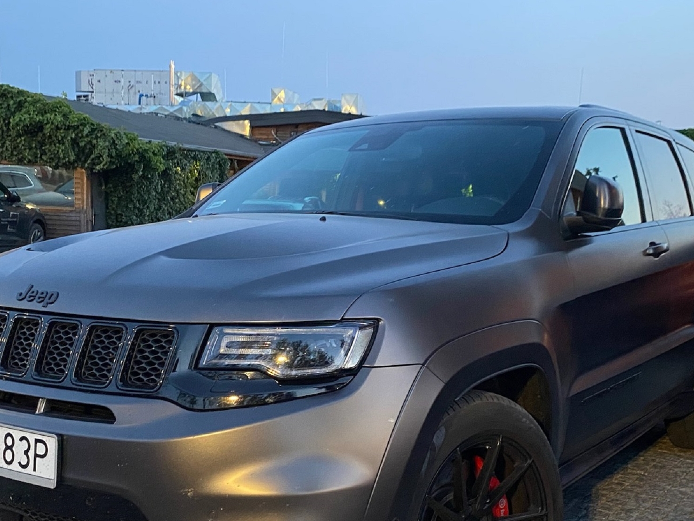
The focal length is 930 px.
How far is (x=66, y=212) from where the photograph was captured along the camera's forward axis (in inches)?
837

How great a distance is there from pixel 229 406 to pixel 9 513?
0.83 metres

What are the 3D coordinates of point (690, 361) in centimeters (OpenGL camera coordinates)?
(172, -50, -463)

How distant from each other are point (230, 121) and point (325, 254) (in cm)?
3437

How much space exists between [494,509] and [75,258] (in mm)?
1510

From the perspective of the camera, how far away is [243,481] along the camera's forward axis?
2.25m

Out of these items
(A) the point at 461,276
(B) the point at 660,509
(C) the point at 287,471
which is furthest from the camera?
(B) the point at 660,509

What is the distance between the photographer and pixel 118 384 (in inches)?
94.6

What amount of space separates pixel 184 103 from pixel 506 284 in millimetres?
48792

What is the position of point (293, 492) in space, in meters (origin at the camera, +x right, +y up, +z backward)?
(-0.13, -0.57, -2.24)

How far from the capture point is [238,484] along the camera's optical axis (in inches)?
88.5

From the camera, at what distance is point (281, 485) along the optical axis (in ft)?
7.37

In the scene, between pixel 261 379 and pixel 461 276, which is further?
pixel 461 276

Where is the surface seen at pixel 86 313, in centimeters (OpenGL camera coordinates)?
(-71, -14, -252)

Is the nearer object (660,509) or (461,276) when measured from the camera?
(461,276)

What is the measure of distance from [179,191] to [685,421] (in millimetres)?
19923

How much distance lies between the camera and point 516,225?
3.26 meters

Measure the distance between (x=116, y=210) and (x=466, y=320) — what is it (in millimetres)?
20082

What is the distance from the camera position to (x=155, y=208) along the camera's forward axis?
75.1 feet

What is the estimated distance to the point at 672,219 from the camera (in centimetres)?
463

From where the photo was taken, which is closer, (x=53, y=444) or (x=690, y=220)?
(x=53, y=444)

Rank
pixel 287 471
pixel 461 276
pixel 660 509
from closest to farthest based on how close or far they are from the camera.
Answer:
pixel 287 471, pixel 461 276, pixel 660 509

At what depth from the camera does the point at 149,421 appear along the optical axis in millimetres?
2310
